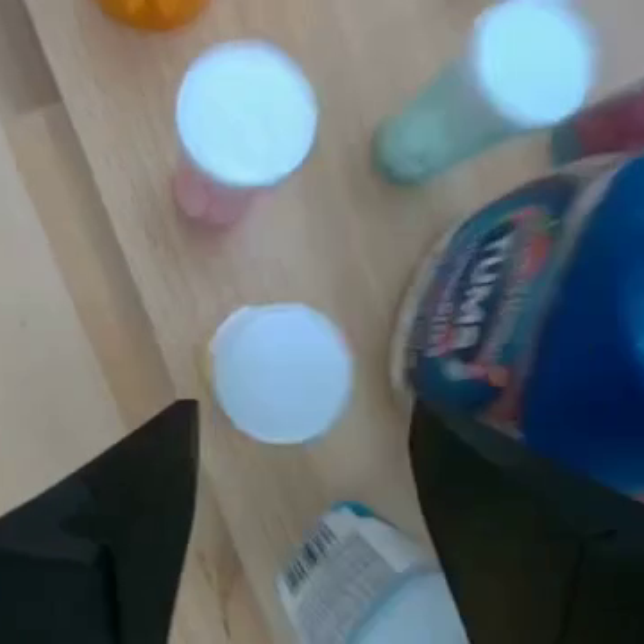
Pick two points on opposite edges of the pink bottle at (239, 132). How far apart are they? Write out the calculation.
Real size ≈ 2.5 cm
Edge pixels: (179, 131), (313, 135)
Size in the image = √((313 - 179)² + (135 - 131)²) = 134 px
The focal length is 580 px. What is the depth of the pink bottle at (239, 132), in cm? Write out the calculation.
Depth = focal length · real size / size in the image = 580 · 2.5 / 134 = 10.8 cm
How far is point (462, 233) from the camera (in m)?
0.153
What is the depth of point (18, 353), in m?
0.201
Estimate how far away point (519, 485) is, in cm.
6.9
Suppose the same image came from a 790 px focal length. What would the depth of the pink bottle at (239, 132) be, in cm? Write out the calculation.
Depth = focal length · real size / size in the image = 790 · 2.5 / 134 = 14.7 cm
